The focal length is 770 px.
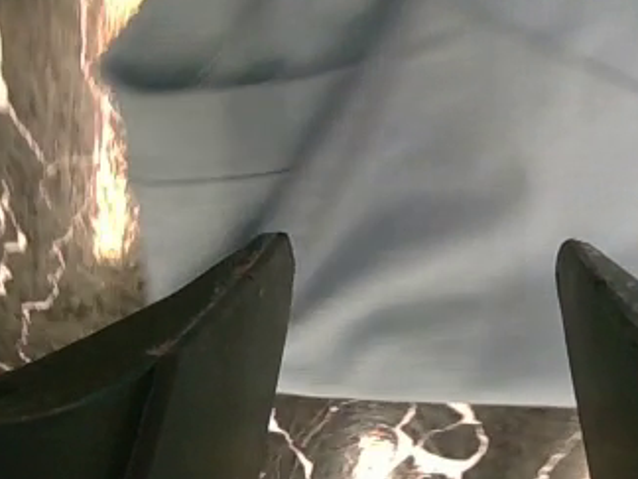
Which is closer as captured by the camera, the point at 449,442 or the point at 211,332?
the point at 211,332

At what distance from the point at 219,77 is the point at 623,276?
3.64 inches

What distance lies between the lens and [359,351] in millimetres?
196

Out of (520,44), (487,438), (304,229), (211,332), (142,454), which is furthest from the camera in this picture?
(487,438)

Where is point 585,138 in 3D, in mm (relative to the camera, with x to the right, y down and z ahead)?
(61, -23, 169)

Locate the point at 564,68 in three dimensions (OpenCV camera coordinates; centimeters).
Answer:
(5.4, -3.8, 16.1)

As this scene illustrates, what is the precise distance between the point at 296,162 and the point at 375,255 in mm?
29

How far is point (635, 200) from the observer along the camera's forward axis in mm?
176

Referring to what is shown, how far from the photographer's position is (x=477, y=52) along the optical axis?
6.29 inches

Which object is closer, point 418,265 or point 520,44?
point 520,44

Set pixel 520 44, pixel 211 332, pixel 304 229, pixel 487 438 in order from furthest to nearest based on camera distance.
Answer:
pixel 487 438 > pixel 304 229 > pixel 520 44 > pixel 211 332

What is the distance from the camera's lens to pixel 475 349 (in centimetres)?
19.6

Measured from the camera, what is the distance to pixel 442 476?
0.715 ft

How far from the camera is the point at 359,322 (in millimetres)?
192

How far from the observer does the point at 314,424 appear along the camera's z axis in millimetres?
208

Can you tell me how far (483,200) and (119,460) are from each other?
0.385 feet

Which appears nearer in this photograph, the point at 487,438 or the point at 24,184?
the point at 24,184

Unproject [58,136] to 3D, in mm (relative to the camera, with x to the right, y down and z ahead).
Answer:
(-55, -22, 172)

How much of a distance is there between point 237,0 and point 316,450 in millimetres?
119

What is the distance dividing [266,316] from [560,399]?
0.347ft

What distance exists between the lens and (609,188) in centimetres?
17.5

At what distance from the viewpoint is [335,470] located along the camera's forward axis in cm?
21.5

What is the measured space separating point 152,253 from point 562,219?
96mm
